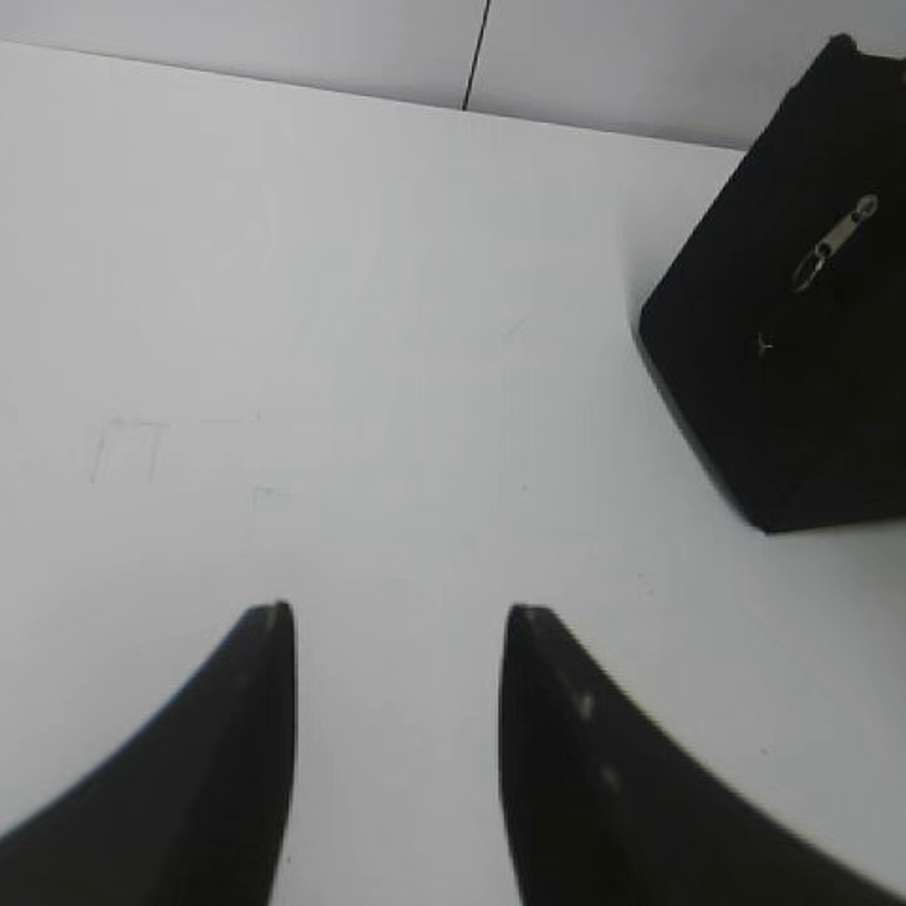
**Question:** Figure out the distance from the fingertips to the zipper @ <835, 240>. Roughly is fine.
**Answer:** 36 cm

